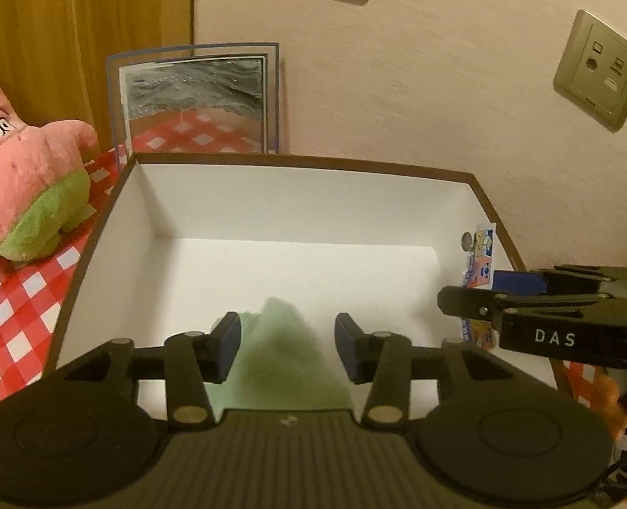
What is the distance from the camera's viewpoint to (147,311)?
288mm

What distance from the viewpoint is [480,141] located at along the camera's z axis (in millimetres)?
310

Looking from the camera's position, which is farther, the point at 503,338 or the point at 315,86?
the point at 315,86

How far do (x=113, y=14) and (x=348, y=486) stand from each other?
1.745 ft

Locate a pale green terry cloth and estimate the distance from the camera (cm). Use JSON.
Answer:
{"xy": [284, 357], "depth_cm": 28.6}

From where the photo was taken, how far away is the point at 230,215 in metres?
0.334

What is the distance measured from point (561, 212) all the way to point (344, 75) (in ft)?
0.975

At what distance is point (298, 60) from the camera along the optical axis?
381 millimetres

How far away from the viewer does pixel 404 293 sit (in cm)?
34.8

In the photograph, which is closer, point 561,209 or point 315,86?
point 561,209

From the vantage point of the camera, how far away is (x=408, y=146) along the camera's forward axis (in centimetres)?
36.8

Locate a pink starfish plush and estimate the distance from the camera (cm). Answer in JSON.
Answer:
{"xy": [16, 170], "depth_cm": 22.6}

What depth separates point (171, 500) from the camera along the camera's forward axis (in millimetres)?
37

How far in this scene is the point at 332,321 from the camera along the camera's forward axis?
31.7 cm

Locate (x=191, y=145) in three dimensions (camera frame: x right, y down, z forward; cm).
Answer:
(-15.7, -14.0, 39.5)

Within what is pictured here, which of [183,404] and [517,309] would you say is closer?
[183,404]

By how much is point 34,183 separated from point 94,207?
0.398 feet

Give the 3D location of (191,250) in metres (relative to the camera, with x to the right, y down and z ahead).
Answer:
(-0.132, -0.004, 0.345)

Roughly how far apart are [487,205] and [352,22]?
24.8 centimetres
